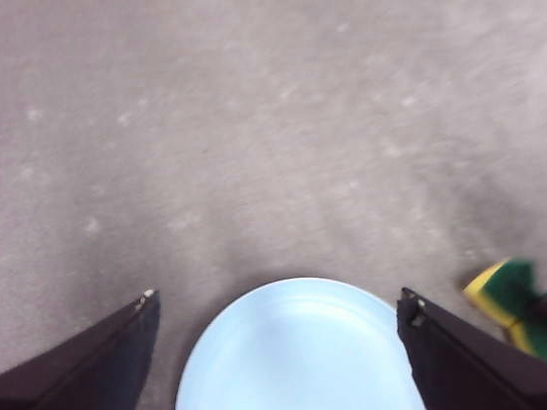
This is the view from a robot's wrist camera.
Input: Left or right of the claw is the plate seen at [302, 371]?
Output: The plate seen at [302, 371]? right.
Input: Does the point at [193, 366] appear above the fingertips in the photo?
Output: No.
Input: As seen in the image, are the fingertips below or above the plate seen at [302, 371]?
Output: In the image, the fingertips are above the plate seen at [302, 371].
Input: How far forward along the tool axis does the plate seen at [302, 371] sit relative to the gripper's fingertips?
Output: Roughly 18 cm.
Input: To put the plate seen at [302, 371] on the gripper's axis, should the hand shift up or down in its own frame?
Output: Shift down.
